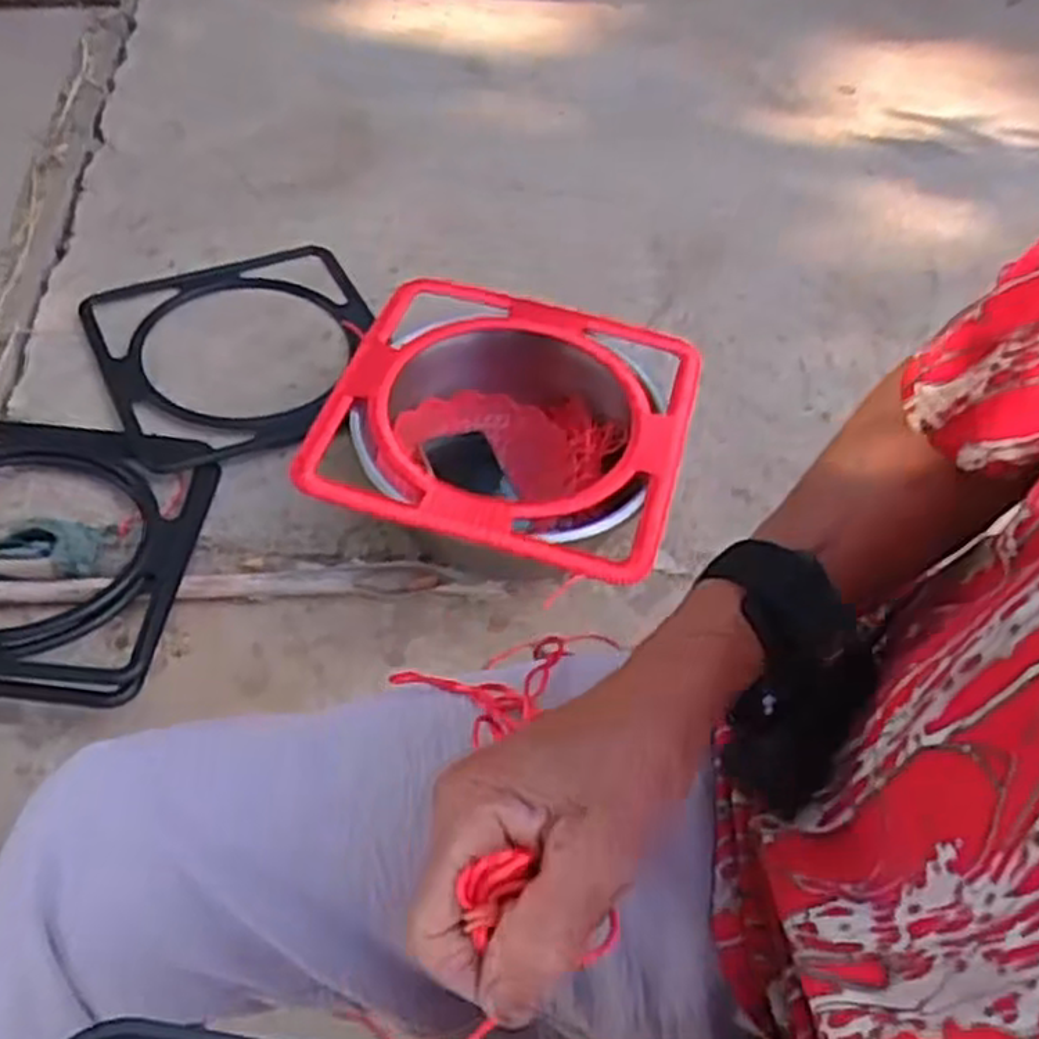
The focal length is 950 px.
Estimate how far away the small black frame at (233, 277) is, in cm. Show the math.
Edge pixels: (102, 381), (373, 317)
Actual size ≈ 33.5 cm
Size in pixels = √((373 − 102)² + (381 − 317)²) = 278 px
Distance = focal length × actual size ÷ size in pixels = 950 × 33.5 ÷ 278 = 114.5 cm
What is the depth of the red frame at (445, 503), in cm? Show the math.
Edge pixels: (341, 374), (681, 473)
Actual size ≈ 34.7 cm
Size in pixels = √((681 − 341)² + (473 − 374)²) = 354 px
Distance = focal length × actual size ÷ size in pixels = 950 × 34.7 ÷ 354 = 93.1 cm
